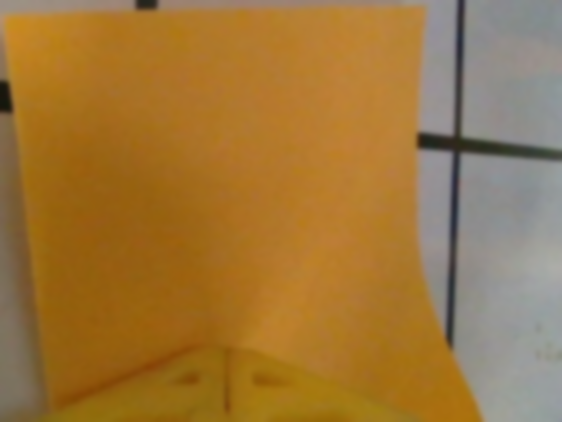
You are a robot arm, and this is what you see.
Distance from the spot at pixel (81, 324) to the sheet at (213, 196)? About 2.9 centimeters, straight-line.
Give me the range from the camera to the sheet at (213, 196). The depth is 9.3 centimeters.
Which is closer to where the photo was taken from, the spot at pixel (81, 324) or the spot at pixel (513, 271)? It's the spot at pixel (81, 324).
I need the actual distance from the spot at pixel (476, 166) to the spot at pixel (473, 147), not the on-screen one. Best guess: 0.6 centimeters.
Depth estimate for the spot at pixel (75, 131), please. Its depth is about 7.4 centimeters.
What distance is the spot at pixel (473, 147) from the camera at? It's roughly 16.4 centimeters from the lens.
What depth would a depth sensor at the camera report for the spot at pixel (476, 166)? 16.6 centimeters or so.
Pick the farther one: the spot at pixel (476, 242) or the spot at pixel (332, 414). That's the spot at pixel (476, 242).
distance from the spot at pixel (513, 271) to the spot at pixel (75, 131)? I'd say 15.5 centimeters.
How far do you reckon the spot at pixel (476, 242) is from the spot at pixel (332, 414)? Best guess: 10.8 centimeters.
